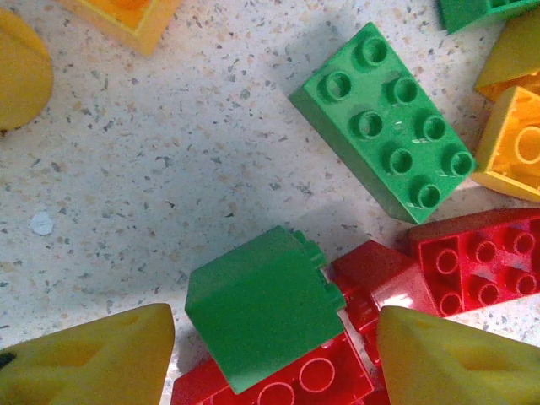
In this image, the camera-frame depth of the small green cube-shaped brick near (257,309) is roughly 95 mm.
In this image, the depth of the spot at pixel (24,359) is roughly 62 mm.
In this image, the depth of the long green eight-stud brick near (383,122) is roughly 104 mm.
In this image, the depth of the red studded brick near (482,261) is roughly 119 mm.
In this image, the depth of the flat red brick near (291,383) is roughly 112 mm.
